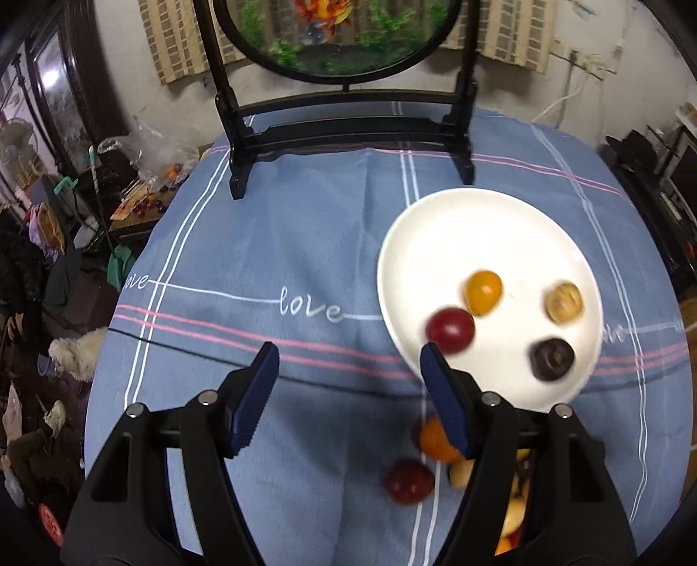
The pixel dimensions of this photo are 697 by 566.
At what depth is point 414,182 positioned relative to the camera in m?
0.345

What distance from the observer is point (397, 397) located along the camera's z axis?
8.09 inches

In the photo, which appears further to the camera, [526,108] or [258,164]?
[526,108]

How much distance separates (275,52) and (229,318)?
32.7 cm

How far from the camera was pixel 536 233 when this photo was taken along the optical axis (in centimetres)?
26.2

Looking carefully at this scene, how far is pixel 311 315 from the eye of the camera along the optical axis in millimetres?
240

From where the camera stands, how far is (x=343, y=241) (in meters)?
0.287

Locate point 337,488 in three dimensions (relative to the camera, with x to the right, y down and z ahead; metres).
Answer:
(-0.008, 0.169, 0.164)

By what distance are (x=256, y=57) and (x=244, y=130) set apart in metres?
0.127

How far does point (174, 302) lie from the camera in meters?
0.257

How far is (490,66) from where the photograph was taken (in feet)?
2.127

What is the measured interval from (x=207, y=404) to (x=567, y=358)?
0.267 m

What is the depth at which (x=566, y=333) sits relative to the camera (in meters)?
0.207

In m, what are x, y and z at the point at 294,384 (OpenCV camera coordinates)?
(-0.046, 0.094, 0.214)

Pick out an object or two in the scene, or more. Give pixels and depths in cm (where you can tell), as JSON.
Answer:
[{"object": "round goldfish panel", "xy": [343, 39]}, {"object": "round white plate", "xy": [471, 227], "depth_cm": 28.2}, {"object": "red fruit", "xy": [408, 481], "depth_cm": 14.3}]

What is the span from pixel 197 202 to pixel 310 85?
781mm

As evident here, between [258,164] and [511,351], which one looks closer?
[511,351]

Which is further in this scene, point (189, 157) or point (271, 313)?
point (189, 157)
